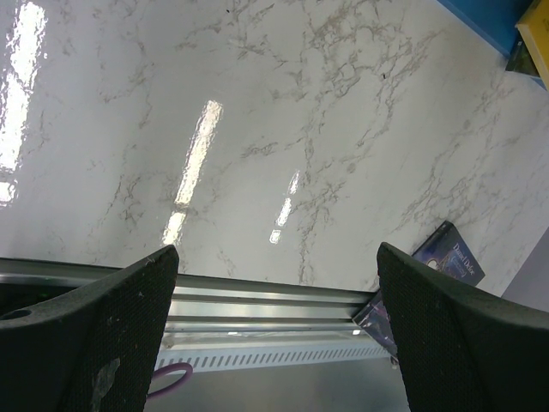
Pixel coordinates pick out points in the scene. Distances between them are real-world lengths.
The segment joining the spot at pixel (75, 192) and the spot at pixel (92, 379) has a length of 23.8cm.
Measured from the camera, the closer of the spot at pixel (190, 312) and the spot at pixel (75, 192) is the spot at pixel (75, 192).
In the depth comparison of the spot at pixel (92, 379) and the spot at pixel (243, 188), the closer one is the spot at pixel (92, 379).
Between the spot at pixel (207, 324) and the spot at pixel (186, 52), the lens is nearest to the spot at pixel (186, 52).
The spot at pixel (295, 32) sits 30.3cm from the camera.
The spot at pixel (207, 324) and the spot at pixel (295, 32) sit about 33.0cm from each other.
